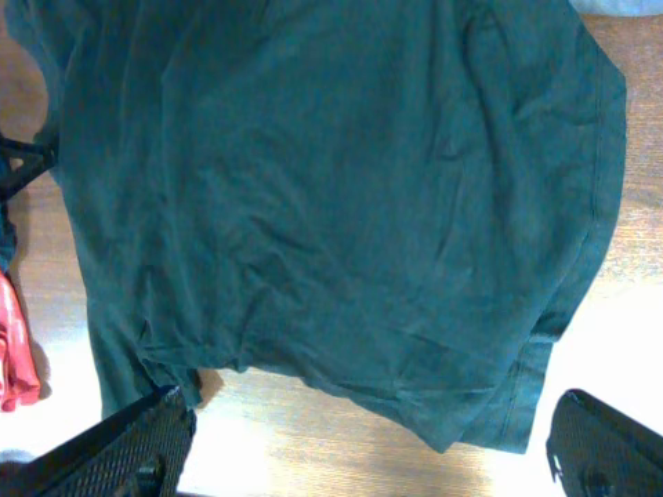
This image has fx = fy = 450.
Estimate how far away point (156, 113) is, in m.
0.457
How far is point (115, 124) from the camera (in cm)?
46.3
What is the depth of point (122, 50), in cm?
45.8
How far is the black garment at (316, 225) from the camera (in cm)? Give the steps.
Real size ≈ 51.9 cm
Edges: (73, 225), (612, 225)
Apparent size = 612 - 73 = 539 px
Depth = focal length · real size / apparent size = 450 · 51.9 / 539 = 43.3 cm
